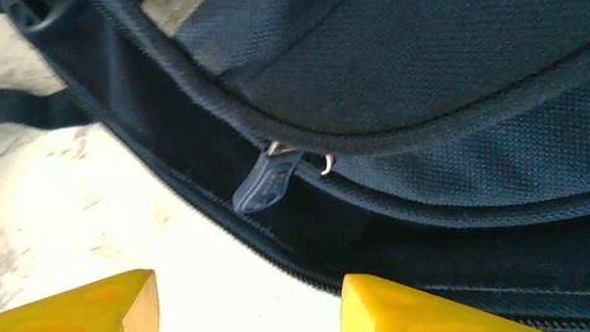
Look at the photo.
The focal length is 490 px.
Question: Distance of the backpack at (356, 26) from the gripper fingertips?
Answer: 5cm in a straight line.

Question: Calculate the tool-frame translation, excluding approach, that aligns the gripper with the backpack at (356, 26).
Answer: You'd move 2cm to the right and 5cm up.

